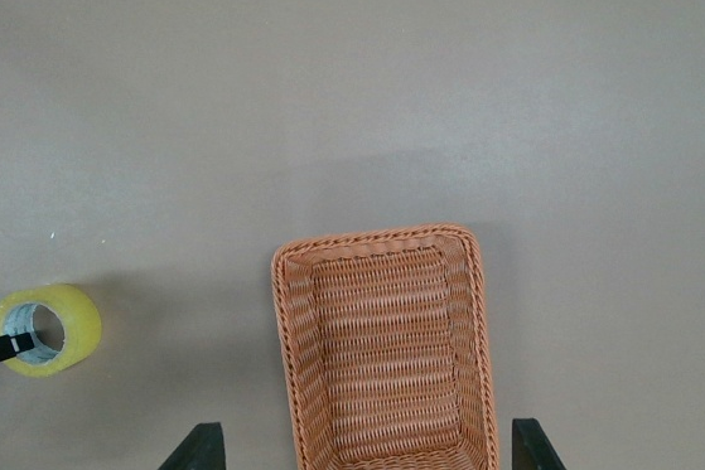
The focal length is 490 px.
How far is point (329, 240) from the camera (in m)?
0.570
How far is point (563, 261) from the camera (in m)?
0.617
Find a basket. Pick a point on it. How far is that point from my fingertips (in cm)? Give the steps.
Where the fingertips would meet: at (369, 429), depth ≈ 16.4 cm
Basket: at (380, 309), depth ≈ 62.0 cm
Forward = object depth − fingertip depth = 62.0 − 16.4 = 45.6 cm
Right of the fingertips ≈ -1.6 cm
Down from the fingertips ≈ 1.4 cm
Distance = √(forward² + right² + down²) = √(45.6² + (-1.6)² + 1.4²) = 45.6 cm
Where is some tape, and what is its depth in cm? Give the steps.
Position in the image: (77, 313)
Opposite edges: (39, 287), (60, 370)
Size in the image = √((60 − 39)² + (370 − 287)²) = 86 px
True size ≈ 10.7 cm
Depth = focal length × true size / size in the image = 490 × 10.7 / 86 = 61.0 cm
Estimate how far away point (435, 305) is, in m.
0.619
